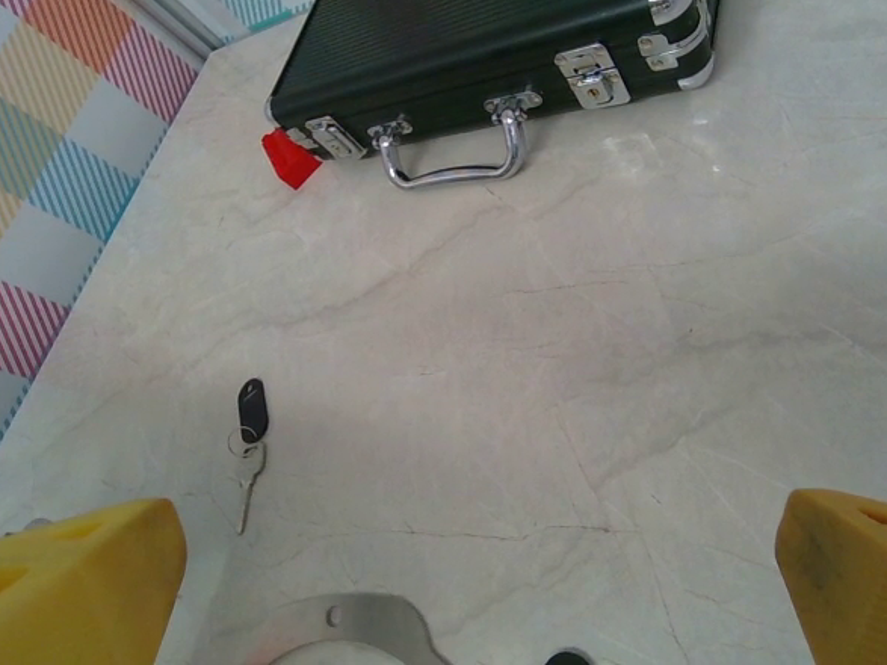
Prompt: Does the black case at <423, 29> lie left or right of the jaws?
Response: left

Prompt: How far ahead, along the approach direction, is the handle at <508, 109> from the gripper fingers?
Response: About 274 millimeters, forward only.

Prompt: So is the key at <253, 461> left of the fingers, or right of them?
Response: From what I can see, left.

Prompt: aligned with the handle at <508, 109> within 10 millimeters? Reply YES or NO.
Response: NO

Prompt: how far till the fingertips are even with the black case
Response: That'd be 313 millimeters.

Prompt: fingertips to the key at <253, 461>, forward component along the tool axis only?
Response: 215 millimeters along the approach axis.

